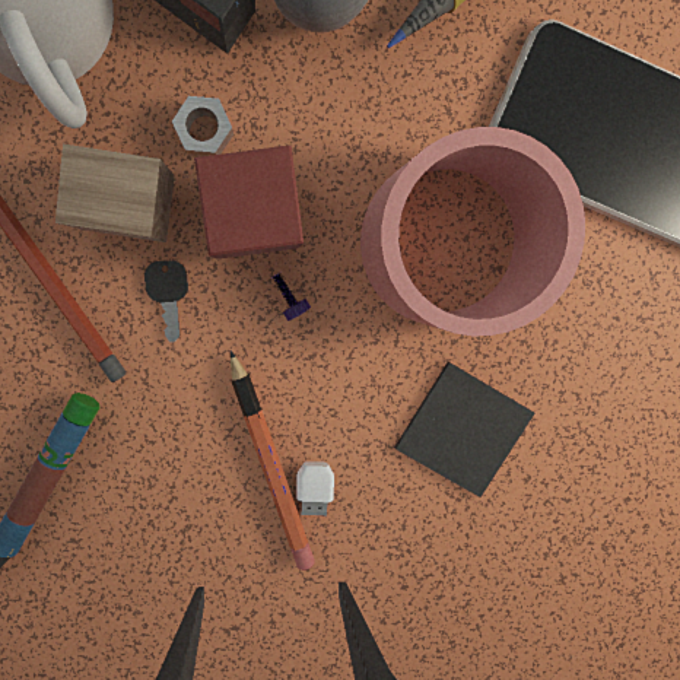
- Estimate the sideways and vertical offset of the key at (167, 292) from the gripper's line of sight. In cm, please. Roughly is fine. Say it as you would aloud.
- Five centimetres to the left; ten centimetres up
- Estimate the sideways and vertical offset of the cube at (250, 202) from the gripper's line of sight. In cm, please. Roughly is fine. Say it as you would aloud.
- One centimetre to the left; fourteen centimetres up
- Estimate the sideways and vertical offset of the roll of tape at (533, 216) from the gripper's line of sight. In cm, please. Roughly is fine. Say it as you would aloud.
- Thirteen centimetres to the right; fourteen centimetres up
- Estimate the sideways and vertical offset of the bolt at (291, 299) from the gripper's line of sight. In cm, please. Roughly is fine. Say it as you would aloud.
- One centimetre to the right; nine centimetres up
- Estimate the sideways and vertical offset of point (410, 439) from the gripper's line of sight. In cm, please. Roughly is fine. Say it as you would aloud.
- Eight centimetres to the right; two centimetres up
